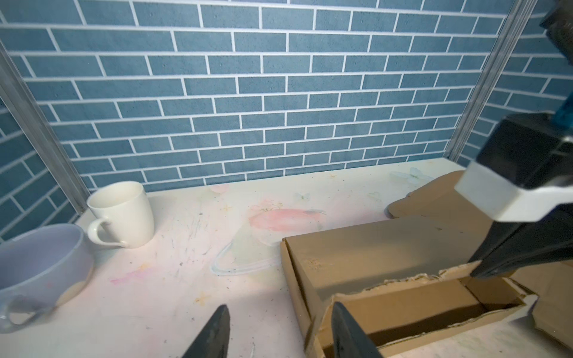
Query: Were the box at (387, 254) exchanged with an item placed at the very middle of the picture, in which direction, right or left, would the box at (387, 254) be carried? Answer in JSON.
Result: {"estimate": "left"}
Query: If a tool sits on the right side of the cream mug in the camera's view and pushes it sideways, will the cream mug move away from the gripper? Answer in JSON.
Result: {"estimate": "yes"}
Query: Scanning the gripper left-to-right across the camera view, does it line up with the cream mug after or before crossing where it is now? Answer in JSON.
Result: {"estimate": "before"}
